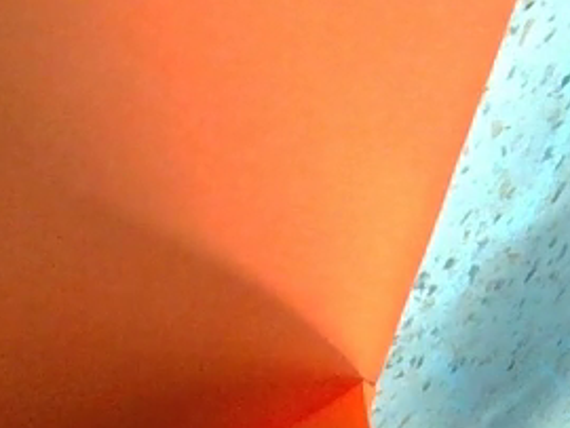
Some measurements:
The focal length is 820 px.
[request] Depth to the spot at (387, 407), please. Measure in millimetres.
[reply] 120 millimeters
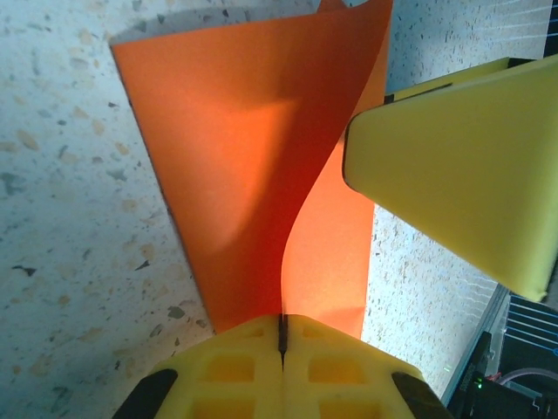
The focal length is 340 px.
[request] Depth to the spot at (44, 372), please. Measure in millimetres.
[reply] 63 millimeters
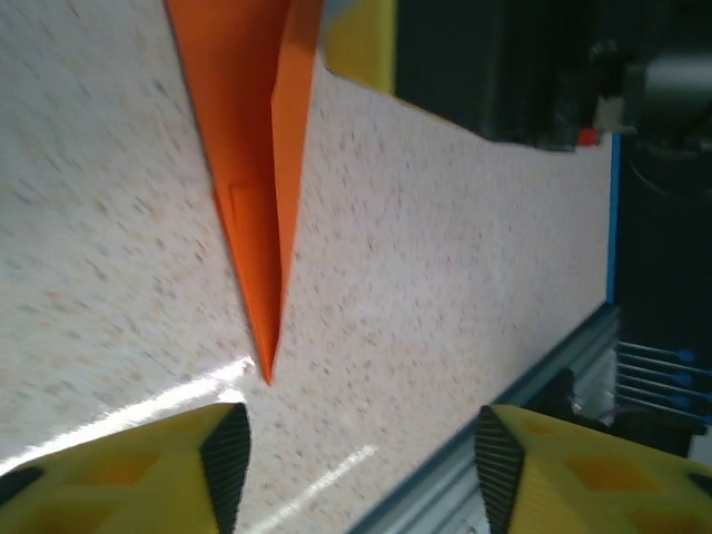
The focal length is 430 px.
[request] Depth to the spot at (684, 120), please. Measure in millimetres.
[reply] 140 millimeters
